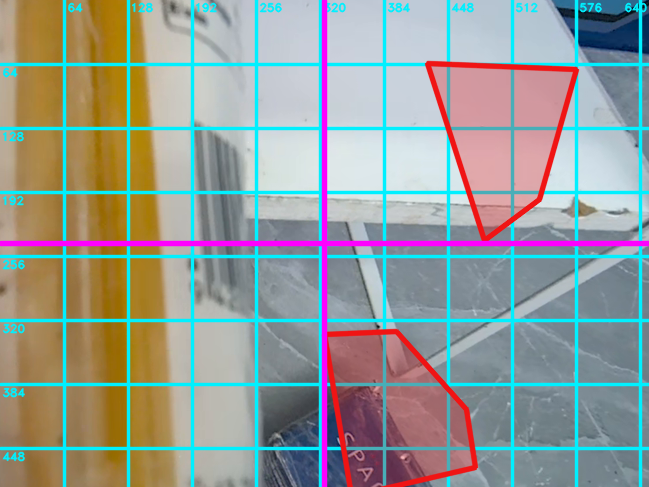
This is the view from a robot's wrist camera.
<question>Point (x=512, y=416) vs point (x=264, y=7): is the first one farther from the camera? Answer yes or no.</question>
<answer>Yes.</answer>
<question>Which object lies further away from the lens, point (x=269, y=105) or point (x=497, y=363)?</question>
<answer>Point (x=497, y=363).</answer>
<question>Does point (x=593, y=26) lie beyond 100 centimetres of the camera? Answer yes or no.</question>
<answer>No.</answer>
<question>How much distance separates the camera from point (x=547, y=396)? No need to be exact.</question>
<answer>42 centimetres.</answer>
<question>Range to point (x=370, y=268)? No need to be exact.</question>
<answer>40 centimetres.</answer>
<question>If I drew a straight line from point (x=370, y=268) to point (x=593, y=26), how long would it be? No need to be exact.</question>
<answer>41 centimetres.</answer>
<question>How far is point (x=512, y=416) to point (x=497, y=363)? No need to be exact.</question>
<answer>3 centimetres.</answer>
